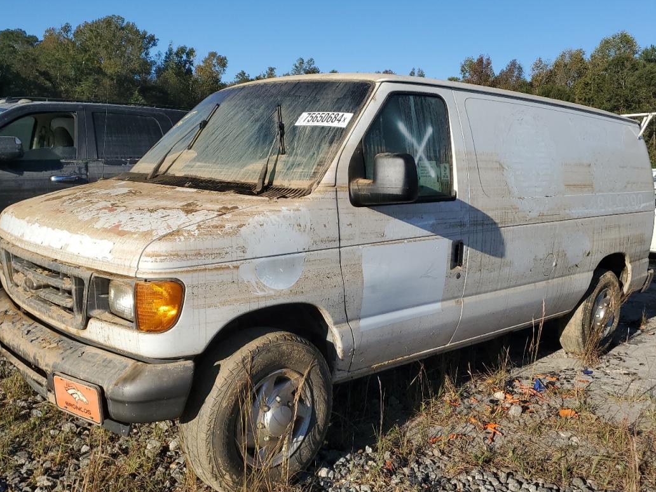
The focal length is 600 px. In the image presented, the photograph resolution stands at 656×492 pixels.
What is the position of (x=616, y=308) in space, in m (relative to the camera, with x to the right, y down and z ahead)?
(2.63, 0.57, 5.56)

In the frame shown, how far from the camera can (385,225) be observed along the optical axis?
3.27m

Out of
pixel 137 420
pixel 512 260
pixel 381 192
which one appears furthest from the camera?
pixel 512 260

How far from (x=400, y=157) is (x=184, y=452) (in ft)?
5.84

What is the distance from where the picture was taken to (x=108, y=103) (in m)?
6.75

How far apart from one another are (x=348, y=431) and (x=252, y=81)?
2394 millimetres

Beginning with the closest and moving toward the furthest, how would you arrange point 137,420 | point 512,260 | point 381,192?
point 137,420, point 381,192, point 512,260

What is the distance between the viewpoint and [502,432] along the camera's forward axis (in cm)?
385

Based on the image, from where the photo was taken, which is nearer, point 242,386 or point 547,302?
point 242,386

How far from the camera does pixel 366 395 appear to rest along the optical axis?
3.99 m

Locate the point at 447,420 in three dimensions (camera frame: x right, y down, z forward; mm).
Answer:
(784, 1143, 3921)

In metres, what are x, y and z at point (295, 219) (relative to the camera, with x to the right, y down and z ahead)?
(-0.15, -0.13, 2.88)

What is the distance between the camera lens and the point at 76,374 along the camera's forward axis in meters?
2.60

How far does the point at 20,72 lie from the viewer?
134ft

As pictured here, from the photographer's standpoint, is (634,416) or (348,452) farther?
(634,416)

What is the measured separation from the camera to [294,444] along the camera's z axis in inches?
119

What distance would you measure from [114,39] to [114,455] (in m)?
59.7

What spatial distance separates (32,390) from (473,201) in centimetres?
309

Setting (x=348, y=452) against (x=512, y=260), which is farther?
(x=512, y=260)

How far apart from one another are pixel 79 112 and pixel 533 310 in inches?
194

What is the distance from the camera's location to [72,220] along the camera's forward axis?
2.91 m

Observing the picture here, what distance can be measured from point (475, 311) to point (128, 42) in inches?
2348

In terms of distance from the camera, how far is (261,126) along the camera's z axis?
3.52 meters
